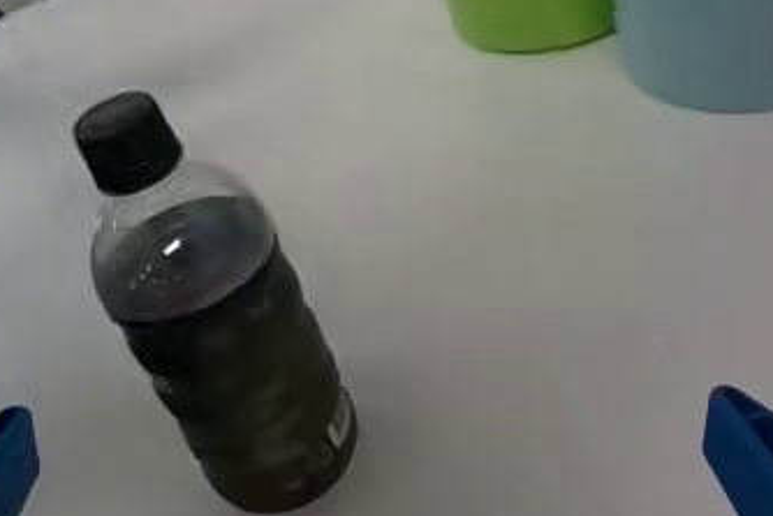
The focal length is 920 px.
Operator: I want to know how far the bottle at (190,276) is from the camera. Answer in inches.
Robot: 12.2 in
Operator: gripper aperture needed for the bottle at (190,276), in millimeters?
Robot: 62 mm
